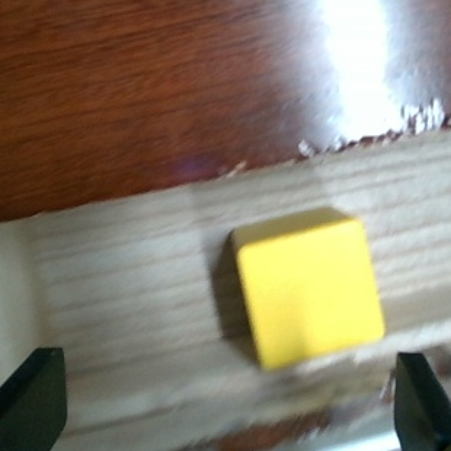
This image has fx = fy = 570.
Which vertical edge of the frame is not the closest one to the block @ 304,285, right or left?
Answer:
Left
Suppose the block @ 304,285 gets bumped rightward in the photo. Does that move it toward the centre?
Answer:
No
